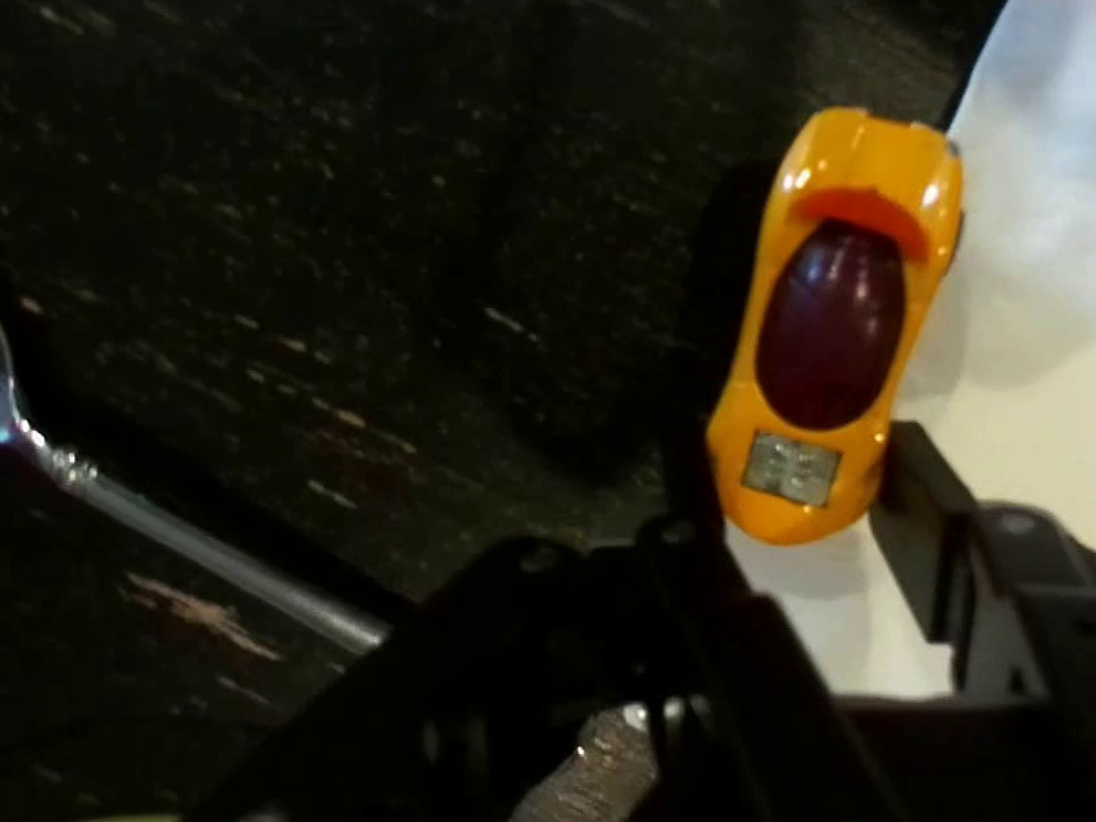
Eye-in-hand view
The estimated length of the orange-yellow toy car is 7 centimeters.
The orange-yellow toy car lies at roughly 14 centimeters from the camera.
